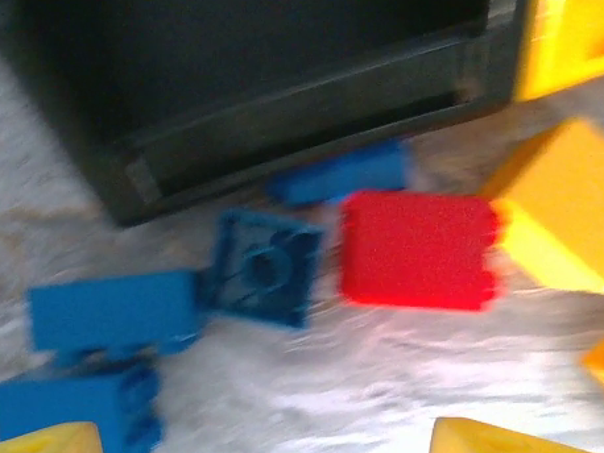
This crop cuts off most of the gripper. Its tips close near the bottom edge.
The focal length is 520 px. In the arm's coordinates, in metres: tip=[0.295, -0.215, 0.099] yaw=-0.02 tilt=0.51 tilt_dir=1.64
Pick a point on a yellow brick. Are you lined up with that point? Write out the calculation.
Yellow brick: pixel (579, 221)
Going straight down, the gripper lands at: (274, 374)
Offset right in the image ≈ 0.084 m
Offset up in the image ≈ 0.047 m
Image right, in the arm's axes = (cos(yaw), sin(yaw)) = (cos(-0.02), sin(-0.02)) = (1.000, -0.020)
Image up, in the arm's axes = (-sin(yaw), cos(yaw)) = (0.020, 1.000)
Move = offset right * image right + offset up * image up = 0.084 * (1.000, -0.020) + 0.047 * (0.020, 1.000) = (0.085, 0.045) m
Goal = tip + move = (0.295, -0.215) + (0.085, 0.045) = (0.380, -0.170) m
Distance to move = sqrt(0.085^2 + 0.045^2) = 0.096 m
Lined up (within 0.02 m)? 0.096 >= 0.02, so no
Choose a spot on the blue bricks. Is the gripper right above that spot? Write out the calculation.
Blue bricks: pixel (111, 311)
Going straight down, the gripper lands at: (274, 374)
Offset right in the image ≈ -0.044 m
Offset up in the image ≈ 0.022 m
Image right, in the arm's axes = (cos(yaw), sin(yaw)) = (cos(-0.02), sin(-0.02)) = (1.000, -0.020)
Image up, in the arm's axes = (-sin(yaw), cos(yaw)) = (0.020, 1.000)
Move = offset right * image right + offset up * image up = -0.044 * (1.000, -0.020) + 0.022 * (0.020, 1.000) = (-0.044, 0.023) m
Goal = tip + move = (0.295, -0.215) + (-0.044, 0.023) = (0.251, -0.192) m
Distance to move = sqrt((-0.044)^2 + 0.023^2) = 0.050 m
Lined up (within 0.02 m)? 0.050 >= 0.02, so no
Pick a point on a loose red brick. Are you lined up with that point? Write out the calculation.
Loose red brick: pixel (417, 250)
Going straight down, the gripper lands at: (274, 374)
Offset right in the image ≈ 0.040 m
Offset up in the image ≈ 0.039 m
Image right, in the arm's axes = (cos(yaw), sin(yaw)) = (cos(-0.02), sin(-0.02)) = (1.000, -0.020)
Image up, in the arm's axes = (-sin(yaw), cos(yaw)) = (0.020, 1.000)
Move = offset right * image right + offset up * image up = 0.040 * (1.000, -0.020) + 0.039 * (0.020, 1.000) = (0.041, 0.038) m
Goal = tip + move = (0.295, -0.215) + (0.041, 0.038) = (0.336, -0.177) m
Distance to move = sqrt(0.041^2 + 0.038^2) = 0.056 m
Lined up (within 0.02 m)? 0.056 >= 0.02, so no
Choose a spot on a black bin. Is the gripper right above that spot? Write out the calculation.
Black bin: pixel (289, 136)
Going straight down, the gripper lands at: (274, 374)
Offset right in the image ≈ 0.006 m
Offset up in the image ≈ 0.070 m
Image right, in the arm's axes = (cos(yaw), sin(yaw)) = (cos(-0.02), sin(-0.02)) = (1.000, -0.020)
Image up, in the arm's axes = (-sin(yaw), cos(yaw)) = (0.020, 1.000)
Move = offset right * image right + offset up * image up = 0.006 * (1.000, -0.020) + 0.070 * (0.020, 1.000) = (0.007, 0.070) m
Goal = tip + move = (0.295, -0.215) + (0.007, 0.070) = (0.302, -0.145) m
Distance to move = sqrt(0.007^2 + 0.070^2) = 0.070 m
Lined up (within 0.02 m)? 0.070 >= 0.02, so no
